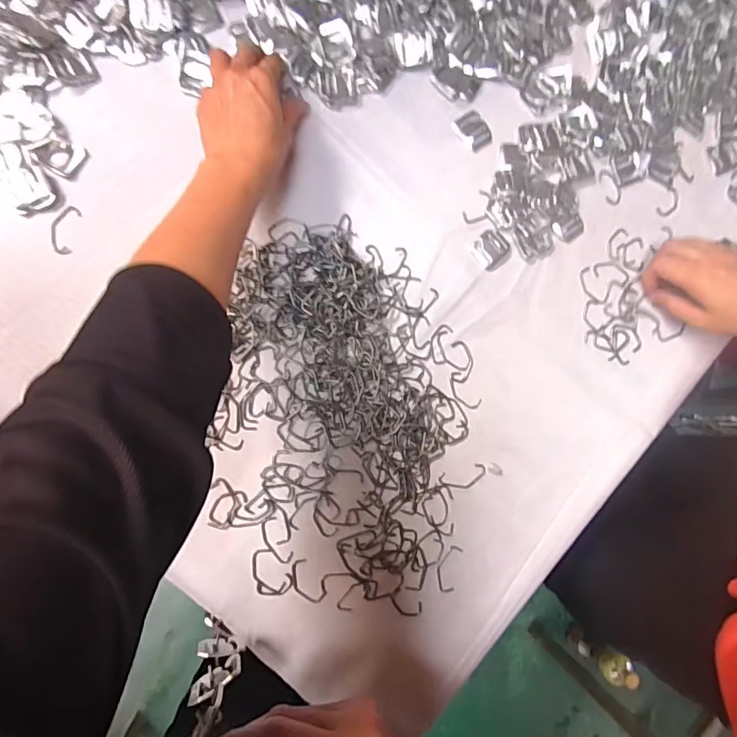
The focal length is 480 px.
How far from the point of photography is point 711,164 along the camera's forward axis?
19.80 inches

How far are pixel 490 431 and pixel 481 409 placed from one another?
0.075 feet

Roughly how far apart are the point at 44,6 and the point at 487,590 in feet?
2.09

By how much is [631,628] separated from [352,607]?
1.078 ft

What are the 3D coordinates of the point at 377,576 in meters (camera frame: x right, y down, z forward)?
(0.008, 0.184, 0.427)

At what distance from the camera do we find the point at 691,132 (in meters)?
0.50

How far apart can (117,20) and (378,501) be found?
480mm

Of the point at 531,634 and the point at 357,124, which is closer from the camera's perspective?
the point at 357,124

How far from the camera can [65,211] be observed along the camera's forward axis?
0.41 m

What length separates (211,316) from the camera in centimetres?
27.7

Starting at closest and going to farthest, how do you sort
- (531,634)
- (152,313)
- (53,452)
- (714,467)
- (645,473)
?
1. (53,452)
2. (152,313)
3. (714,467)
4. (645,473)
5. (531,634)

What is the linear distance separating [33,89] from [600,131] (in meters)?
0.52

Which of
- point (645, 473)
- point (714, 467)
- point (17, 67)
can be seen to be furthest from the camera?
point (645, 473)

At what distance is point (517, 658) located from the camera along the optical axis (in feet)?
4.07

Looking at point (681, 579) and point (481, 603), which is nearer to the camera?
point (481, 603)

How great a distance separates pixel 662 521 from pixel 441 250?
0.38m

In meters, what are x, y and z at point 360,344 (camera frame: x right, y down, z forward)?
(-0.007, -0.021, 0.434)

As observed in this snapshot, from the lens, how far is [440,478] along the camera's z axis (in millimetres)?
443

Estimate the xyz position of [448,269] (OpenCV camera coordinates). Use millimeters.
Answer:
(76, -93, 458)

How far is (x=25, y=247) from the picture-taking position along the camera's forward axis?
0.40 metres

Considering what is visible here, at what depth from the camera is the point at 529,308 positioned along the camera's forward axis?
46.9 cm

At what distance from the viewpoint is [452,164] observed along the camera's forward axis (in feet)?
1.53
